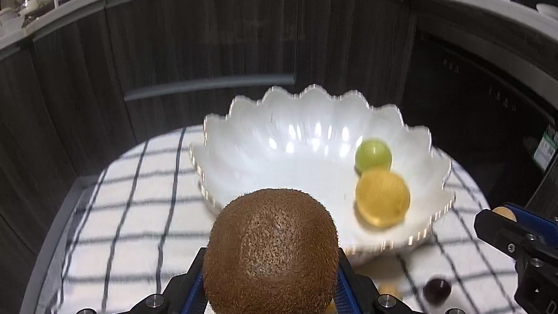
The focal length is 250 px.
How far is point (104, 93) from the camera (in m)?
0.700
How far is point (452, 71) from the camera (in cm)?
51.1
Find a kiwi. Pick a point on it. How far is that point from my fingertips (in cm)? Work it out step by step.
Where the fingertips would meet: at (270, 254), depth ≈ 13.1 cm
Kiwi: at (272, 256), depth ≈ 8.4 cm
Forward = object depth - fingertip depth = 8.4 - 13.1 = -4.7 cm
Right of the fingertips ≈ 0.1 cm
Down from the fingertips ≈ -1.2 cm
Total distance = sqrt(forward^2 + right^2 + down^2) = sqrt((-4.7)^2 + 0.1^2 + (-1.2)^2) = 4.9 cm
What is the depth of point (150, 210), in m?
0.277
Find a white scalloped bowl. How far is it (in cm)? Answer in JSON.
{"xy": [283, 140], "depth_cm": 35.9}
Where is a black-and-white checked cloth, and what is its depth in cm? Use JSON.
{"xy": [142, 225], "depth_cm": 26.0}
